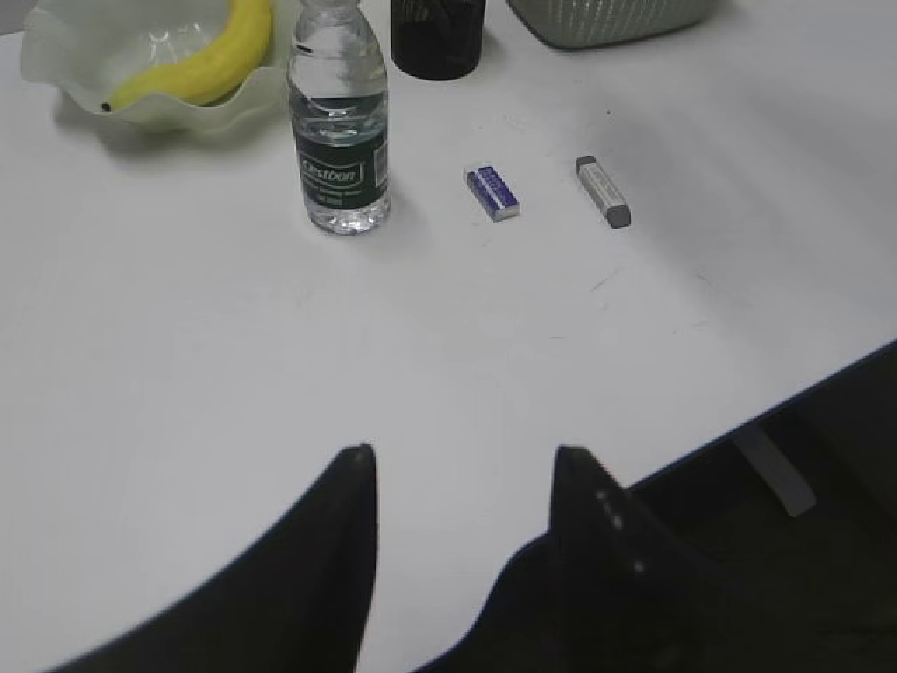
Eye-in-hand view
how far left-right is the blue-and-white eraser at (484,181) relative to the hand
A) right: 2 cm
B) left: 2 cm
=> A
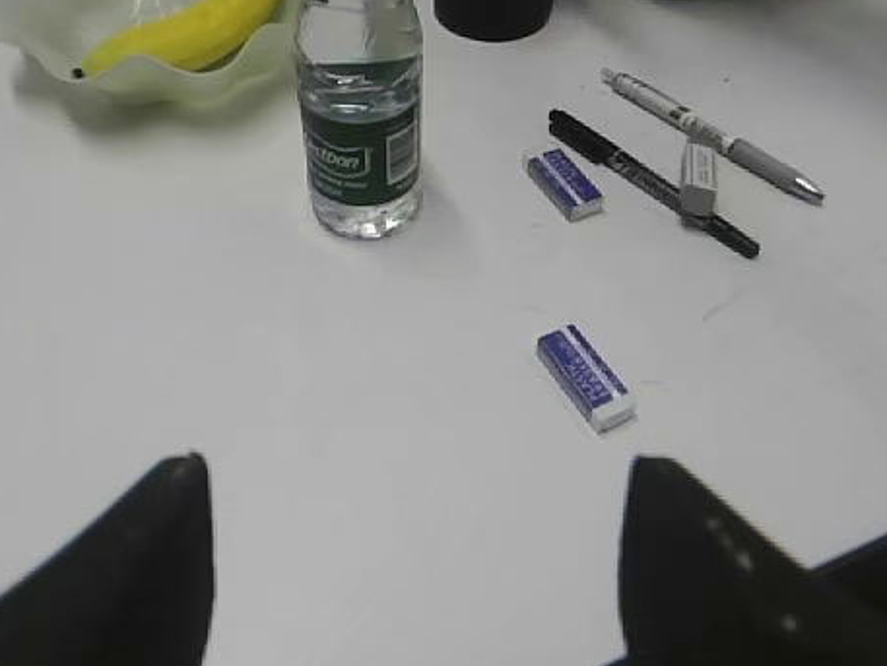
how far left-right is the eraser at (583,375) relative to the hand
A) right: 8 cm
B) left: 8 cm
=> A
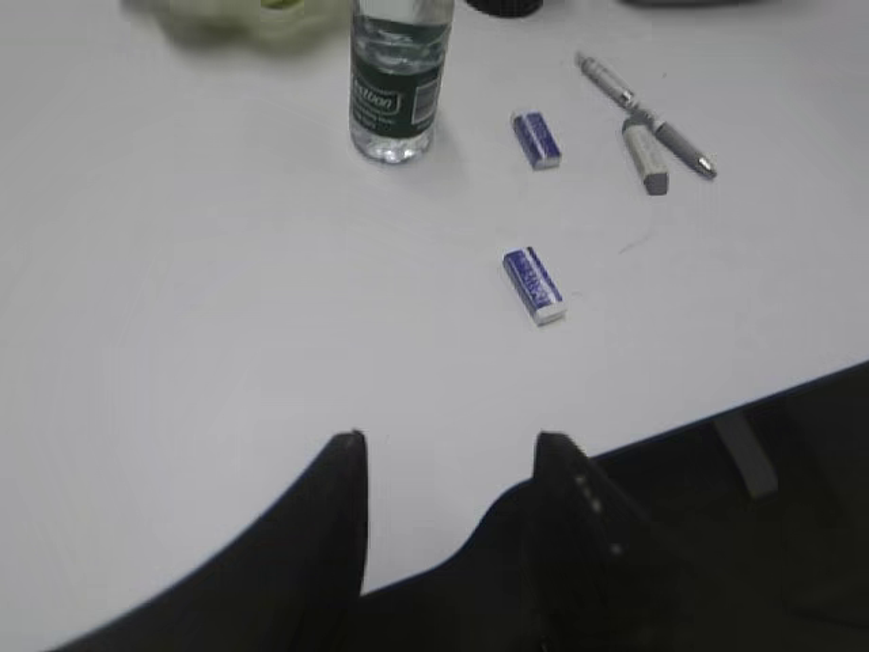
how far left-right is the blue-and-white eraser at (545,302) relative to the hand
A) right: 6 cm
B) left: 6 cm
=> A
